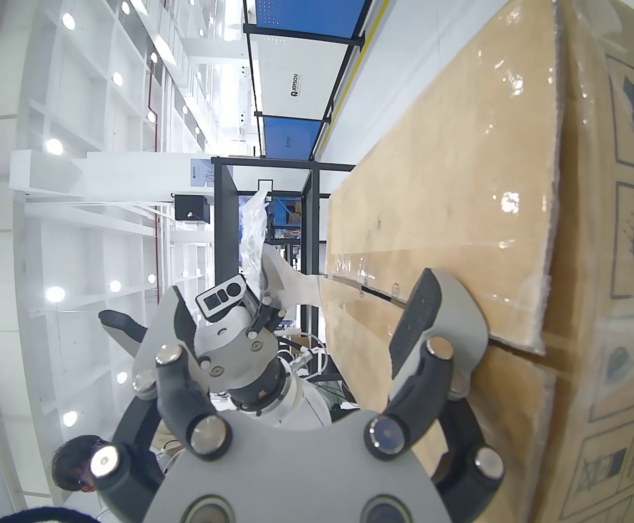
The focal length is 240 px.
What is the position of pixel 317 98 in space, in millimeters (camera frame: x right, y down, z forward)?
(40, -1770, 2616)

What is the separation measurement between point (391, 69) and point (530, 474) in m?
2.24

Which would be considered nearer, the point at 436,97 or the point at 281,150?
the point at 436,97

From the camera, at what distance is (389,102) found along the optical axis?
1735 mm

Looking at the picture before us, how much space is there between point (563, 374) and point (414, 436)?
4.8 centimetres

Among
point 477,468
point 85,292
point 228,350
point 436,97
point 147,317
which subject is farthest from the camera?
point 147,317

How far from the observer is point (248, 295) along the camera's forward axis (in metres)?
0.22

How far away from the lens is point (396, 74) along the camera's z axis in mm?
1634

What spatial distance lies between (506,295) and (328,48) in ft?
8.68

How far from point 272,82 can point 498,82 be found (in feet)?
9.50

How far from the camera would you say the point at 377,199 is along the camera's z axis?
0.566 ft

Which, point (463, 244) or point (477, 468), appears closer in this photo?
point (477, 468)

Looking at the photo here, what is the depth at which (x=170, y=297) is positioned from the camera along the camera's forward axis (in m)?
0.10

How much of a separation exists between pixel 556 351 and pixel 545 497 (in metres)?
0.05

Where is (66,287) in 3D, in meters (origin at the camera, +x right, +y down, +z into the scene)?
(-3.368, 0.402, 3.071)

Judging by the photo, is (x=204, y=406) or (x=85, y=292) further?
(x=85, y=292)

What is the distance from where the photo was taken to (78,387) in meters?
3.07

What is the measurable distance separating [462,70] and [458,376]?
0.12 meters

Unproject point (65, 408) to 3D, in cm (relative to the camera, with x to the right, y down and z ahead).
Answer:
(-325.1, 198.2, 284.6)

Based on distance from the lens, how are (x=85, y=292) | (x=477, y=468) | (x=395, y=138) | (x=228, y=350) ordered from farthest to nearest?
1. (x=85, y=292)
2. (x=228, y=350)
3. (x=395, y=138)
4. (x=477, y=468)

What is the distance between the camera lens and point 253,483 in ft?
0.16

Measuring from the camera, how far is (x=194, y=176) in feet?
11.11

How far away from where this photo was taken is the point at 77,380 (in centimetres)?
308.4
